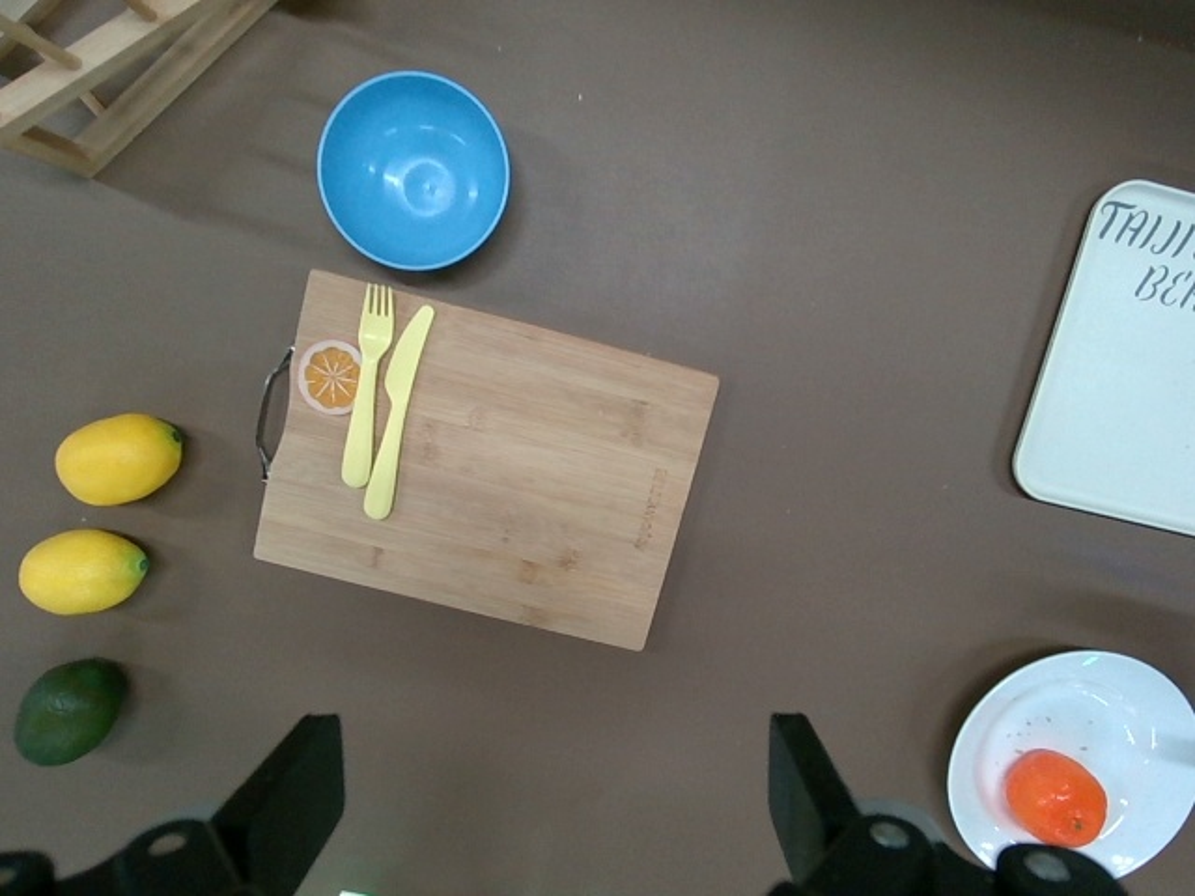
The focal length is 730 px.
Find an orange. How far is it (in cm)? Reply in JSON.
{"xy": [1055, 798], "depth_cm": 60.6}
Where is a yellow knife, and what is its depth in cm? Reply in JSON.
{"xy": [407, 350], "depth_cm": 56.2}
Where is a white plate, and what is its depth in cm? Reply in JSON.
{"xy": [1096, 708], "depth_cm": 64.5}
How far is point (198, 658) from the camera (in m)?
0.61
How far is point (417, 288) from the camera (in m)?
0.57
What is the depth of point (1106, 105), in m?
0.57
